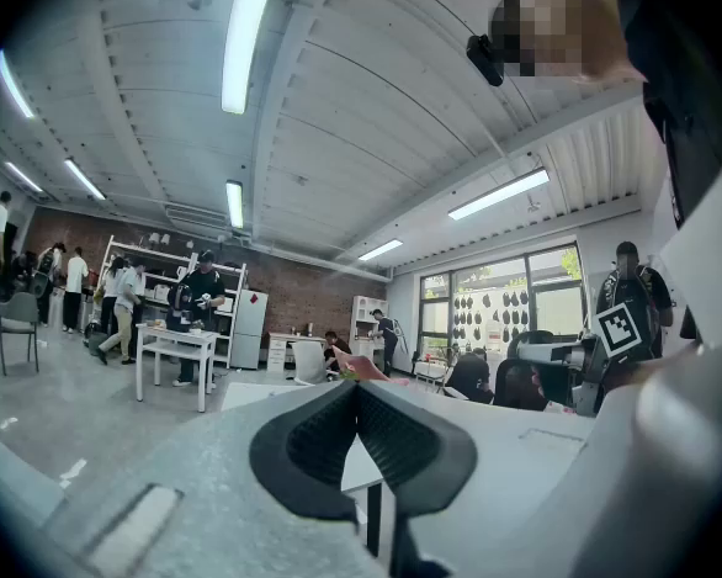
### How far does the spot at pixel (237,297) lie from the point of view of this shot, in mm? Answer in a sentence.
The range from the camera to the spot at pixel (237,297) is 3071 mm.

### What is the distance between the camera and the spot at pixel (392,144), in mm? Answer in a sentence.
Along the camera's viewing axis, the spot at pixel (392,144) is 1628 mm out.

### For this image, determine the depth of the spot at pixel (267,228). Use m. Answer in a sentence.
The camera sees the spot at pixel (267,228) at a depth of 3.529 m.

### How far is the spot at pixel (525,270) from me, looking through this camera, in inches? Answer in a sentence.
The spot at pixel (525,270) appears at a camera distance of 110.4 in.

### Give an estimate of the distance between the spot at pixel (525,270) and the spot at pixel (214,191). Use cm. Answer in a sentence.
Measured in 3D, the distance from the spot at pixel (525,270) to the spot at pixel (214,191) is 556.2 cm.

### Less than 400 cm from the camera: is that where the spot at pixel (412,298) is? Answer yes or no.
No

